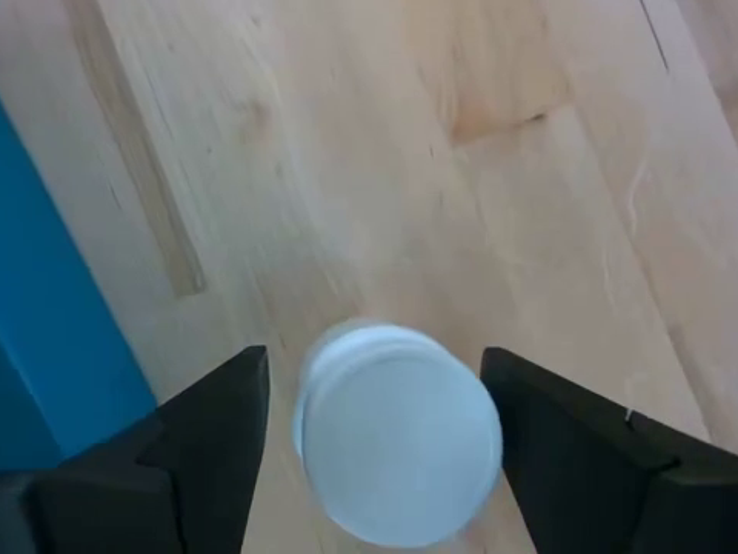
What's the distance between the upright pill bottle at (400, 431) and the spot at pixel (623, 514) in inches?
approx 1.3 inches
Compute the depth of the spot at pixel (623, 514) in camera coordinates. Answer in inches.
It's roughly 2.6 inches from the lens.
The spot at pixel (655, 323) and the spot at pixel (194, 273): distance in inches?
Around 5.8 inches, point to point.
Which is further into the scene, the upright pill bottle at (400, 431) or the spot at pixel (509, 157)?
It's the spot at pixel (509, 157).
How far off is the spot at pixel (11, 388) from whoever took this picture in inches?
Roughly 5.7 inches.
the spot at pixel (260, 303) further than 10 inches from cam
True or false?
False.
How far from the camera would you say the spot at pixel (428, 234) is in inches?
I'd estimate 6.3 inches.
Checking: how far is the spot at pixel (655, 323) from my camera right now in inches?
I'd say 6.6 inches.
